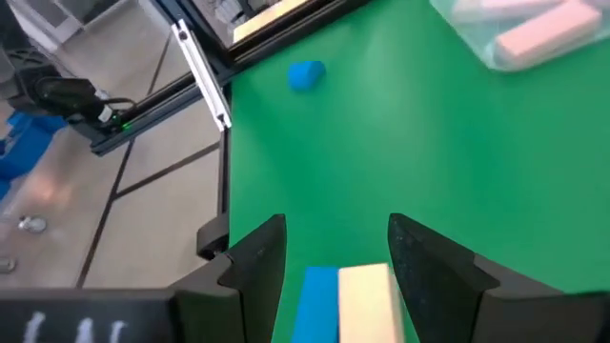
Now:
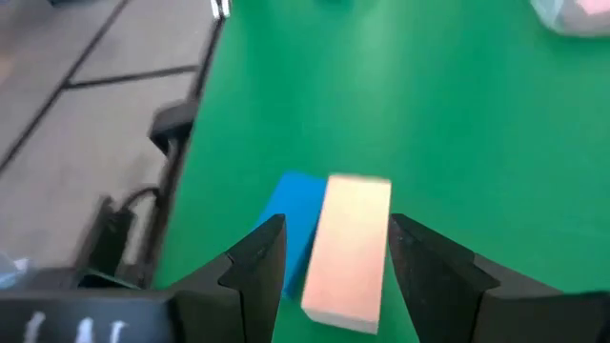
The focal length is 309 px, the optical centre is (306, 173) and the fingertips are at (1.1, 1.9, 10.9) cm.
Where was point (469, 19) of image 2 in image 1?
[427, 77]
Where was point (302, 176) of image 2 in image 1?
[324, 268]
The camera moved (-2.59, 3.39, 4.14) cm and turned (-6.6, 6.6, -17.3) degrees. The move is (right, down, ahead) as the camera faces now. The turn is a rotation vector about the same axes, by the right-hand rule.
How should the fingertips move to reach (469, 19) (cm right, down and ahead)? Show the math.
In image 1: (427, 77)
Lens distortion: small
Corrected for the turn = (427, 77) rotated by (6.6, -6.6, 17.3) degrees = (419, 78)
Disparity in y = 78 - 19 = 59 px
Pixels from centre = 78 - 173 = -95 px
Depth = (focal length * move down - pixels from centre * move ahead) / disparity = (309 * 3.39 - (-95) * 4.14) / 59 = (1047.51 - (-393.3)) / 59 = 1440.81 / 59 = 24.4 cm
Right of the camera ≈ 13.1 cm
Down from the camera ≈ -12.4 cm
From the fingertips = (right, down, depth) - fingertips = (13.1, -12.4, 24.4) - (1.1, 1.9, 10.9) = (12.0, -14.3, 13.5) cm
Is that point where the fingertips would close? no
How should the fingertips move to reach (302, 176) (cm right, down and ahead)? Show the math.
In image 1: (324, 268)
Lens distortion: small
Corrected for the turn = (324, 268) rotated by (6.6, -6.6, 17.3) degrees = (266, 227)
Disparity in y = 227 - 176 = 51 px
Pixels from centre = 227 - 173 = 54 px
Depth = (focal length * move down - pixels from centre * move ahead) / disparity = (309 * 3.39 - 54 * 4.14) / 51 = (1047.51 - 223.56) / 51 = 823.95 / 51 = 16.2 cm
Right of the camera = (x - centre x) * depth / focal length = (302 - 306) * 16.2 / 309 = -0.2 cm
Down from the camera = (y - centre y) * depth / focal length = (176 - 173) * 16.2 / 309 = 0.2 cm
From the fingertips = (right, down, depth) - fingertips = (-0.2, 0.2, 16.2) - (1.1, 1.9, 10.9) = (-1.3, -1.7, 5.3) cm
Is that point where the fingertips would close? no
